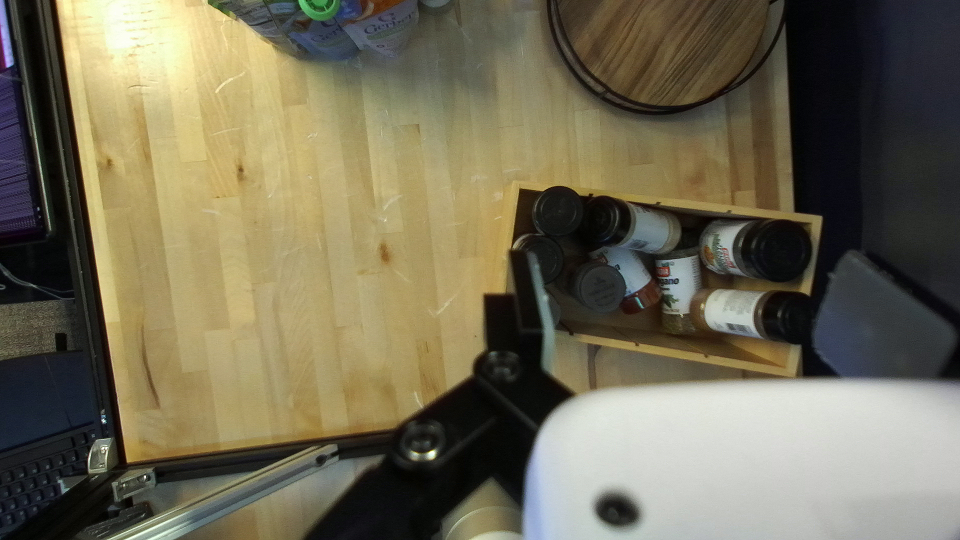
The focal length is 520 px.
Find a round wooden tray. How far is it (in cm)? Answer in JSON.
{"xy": [655, 53], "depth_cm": 54.6}
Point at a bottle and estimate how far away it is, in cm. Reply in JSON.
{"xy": [755, 314], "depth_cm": 46.0}
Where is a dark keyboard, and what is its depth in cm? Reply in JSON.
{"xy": [51, 460], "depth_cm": 75.4}
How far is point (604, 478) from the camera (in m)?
0.077
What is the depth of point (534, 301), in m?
0.136
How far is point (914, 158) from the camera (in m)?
0.612
